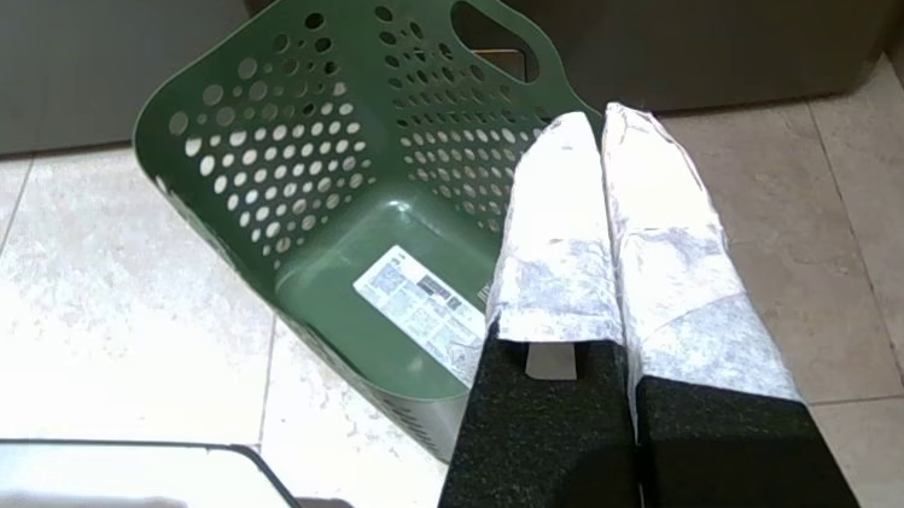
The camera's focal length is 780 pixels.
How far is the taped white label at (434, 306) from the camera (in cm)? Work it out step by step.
Actual size ≈ 6.6 cm
Edge pixels: (409, 336), (450, 288)
Apparent size = √((450 − 409)² + (336 − 288)²) = 63 px
Distance = focal length × actual size ÷ apparent size = 780 × 6.6 ÷ 63 = 81.7 cm
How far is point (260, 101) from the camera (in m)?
0.713
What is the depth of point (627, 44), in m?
0.861
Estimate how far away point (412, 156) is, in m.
0.857
